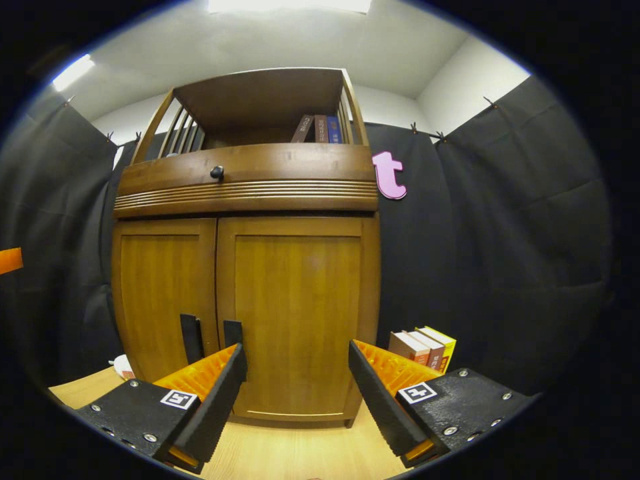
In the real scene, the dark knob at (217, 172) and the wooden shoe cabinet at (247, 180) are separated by 0.060 metres, point to point.
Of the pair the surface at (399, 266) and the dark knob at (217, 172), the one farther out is the surface at (399, 266).
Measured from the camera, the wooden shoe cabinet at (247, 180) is 0.354 metres away.
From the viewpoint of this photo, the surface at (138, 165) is 0.332 metres away.
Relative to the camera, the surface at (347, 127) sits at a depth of 0.559 metres.
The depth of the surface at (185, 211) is 0.331 metres.
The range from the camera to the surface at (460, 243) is 0.990 metres.
